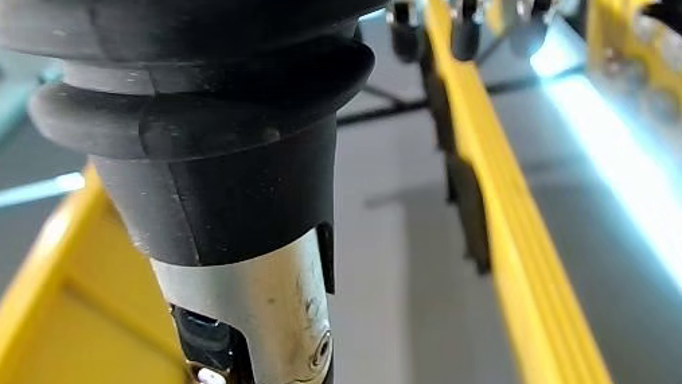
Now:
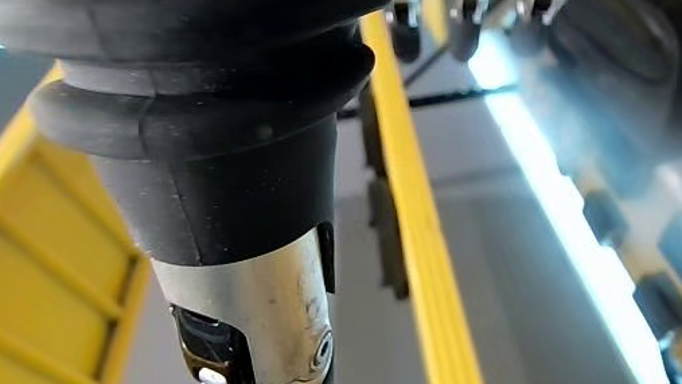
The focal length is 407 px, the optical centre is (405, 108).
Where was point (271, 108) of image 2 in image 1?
on the gripper
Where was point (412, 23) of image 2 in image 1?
on the gripper
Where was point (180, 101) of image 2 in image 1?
on the gripper
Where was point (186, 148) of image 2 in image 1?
on the gripper
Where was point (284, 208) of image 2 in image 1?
on the gripper
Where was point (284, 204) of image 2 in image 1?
on the gripper
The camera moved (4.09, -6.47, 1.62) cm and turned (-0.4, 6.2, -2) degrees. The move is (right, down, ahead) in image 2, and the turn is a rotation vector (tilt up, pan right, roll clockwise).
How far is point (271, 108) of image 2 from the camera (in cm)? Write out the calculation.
In image 1: it moves with the camera, so can't triangulate
Estimated depth ≈ 5.6 cm
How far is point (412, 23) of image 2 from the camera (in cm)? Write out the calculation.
In image 1: it moves with the camera, so can't triangulate
Estimated depth ≈ 17.6 cm
